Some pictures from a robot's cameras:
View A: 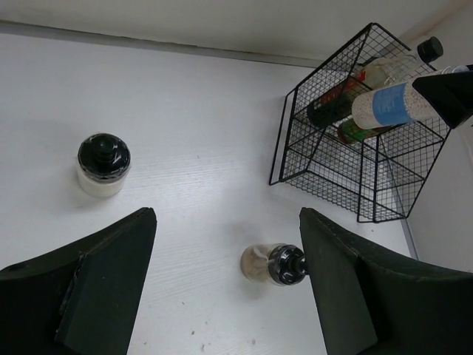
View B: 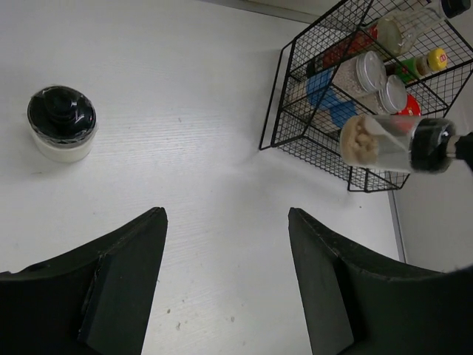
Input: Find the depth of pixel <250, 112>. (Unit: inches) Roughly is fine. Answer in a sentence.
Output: The distance from the camera to pixel <250, 112> is 20 inches.
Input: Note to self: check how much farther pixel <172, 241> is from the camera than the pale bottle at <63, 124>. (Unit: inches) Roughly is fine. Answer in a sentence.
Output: The additional distance from the camera to pixel <172, 241>, beyond the pale bottle at <63, 124>, is 6 inches.
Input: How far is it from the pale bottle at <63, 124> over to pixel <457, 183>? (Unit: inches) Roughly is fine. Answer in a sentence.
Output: The distance separating the pale bottle at <63, 124> and pixel <457, 183> is roughly 30 inches.
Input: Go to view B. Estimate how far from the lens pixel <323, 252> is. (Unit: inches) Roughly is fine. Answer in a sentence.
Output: Pixel <323, 252> is at a depth of 4 inches.
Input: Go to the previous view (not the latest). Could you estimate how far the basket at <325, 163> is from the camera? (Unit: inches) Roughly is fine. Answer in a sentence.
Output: As far as I can tell, the basket at <325, 163> is 26 inches from the camera.
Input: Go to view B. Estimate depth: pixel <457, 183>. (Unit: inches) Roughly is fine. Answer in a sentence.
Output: Pixel <457, 183> sits 26 inches from the camera.
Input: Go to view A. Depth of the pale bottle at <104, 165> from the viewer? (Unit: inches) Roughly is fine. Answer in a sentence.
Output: The estimated depth of the pale bottle at <104, 165> from the camera is 13 inches.
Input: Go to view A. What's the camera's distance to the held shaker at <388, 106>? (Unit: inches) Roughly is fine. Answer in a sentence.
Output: From the lens, the held shaker at <388, 106> is about 16 inches away.
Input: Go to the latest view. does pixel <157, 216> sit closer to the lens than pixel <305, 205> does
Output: yep
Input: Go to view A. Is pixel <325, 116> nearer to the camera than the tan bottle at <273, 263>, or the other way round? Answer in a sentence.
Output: Depth-wise, of the tan bottle at <273, 263> and pixel <325, 116>, the nearer is the tan bottle at <273, 263>.
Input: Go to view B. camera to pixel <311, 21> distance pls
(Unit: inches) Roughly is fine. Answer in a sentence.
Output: As far as I can tell, pixel <311, 21> is 25 inches from the camera.
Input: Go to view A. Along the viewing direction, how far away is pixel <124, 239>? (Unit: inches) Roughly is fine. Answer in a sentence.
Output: The distance from the camera to pixel <124, 239> comes out to 4 inches.
